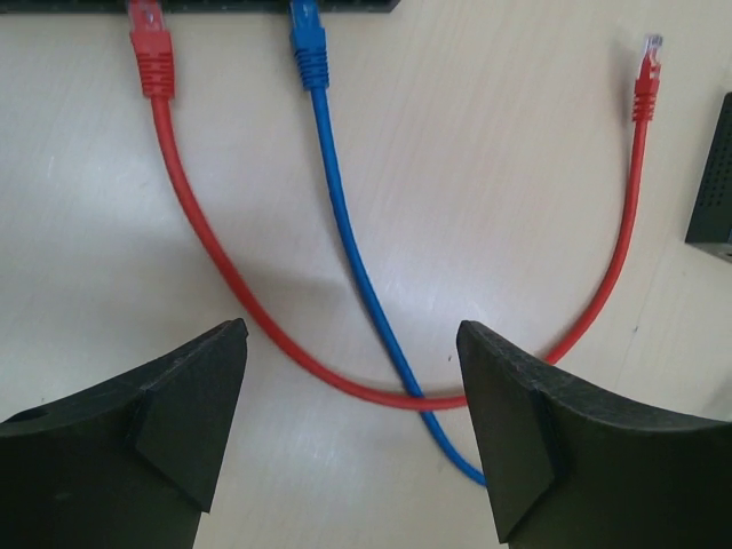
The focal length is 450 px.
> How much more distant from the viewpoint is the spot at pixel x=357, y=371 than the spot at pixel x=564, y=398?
roughly 13.0 cm
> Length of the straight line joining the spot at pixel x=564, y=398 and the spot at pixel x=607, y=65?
roughly 23.9 cm
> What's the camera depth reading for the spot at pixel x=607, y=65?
roughly 24.7 cm
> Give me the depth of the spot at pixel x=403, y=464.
roughly 22.4 cm
